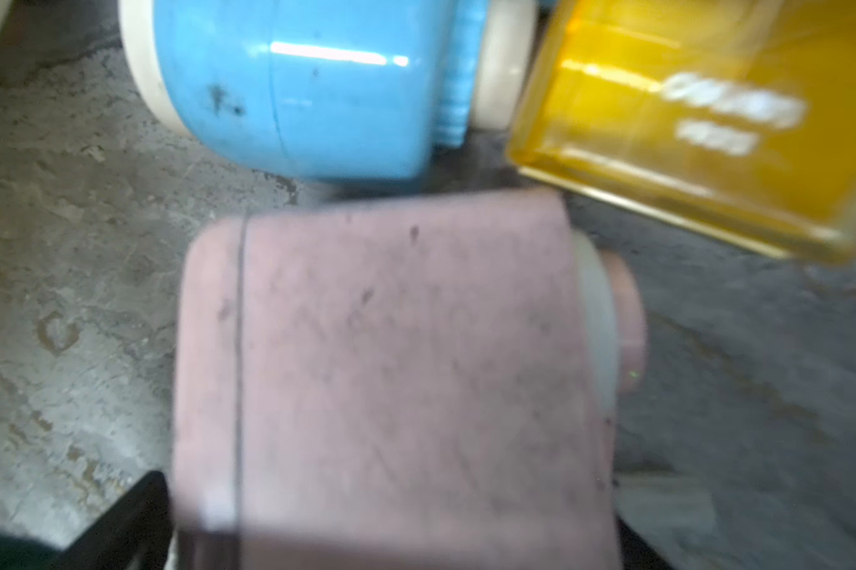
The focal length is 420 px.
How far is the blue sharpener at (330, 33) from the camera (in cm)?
7.9
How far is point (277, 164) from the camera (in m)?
0.093
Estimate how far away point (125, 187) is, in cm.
13.0
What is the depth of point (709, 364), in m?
0.100
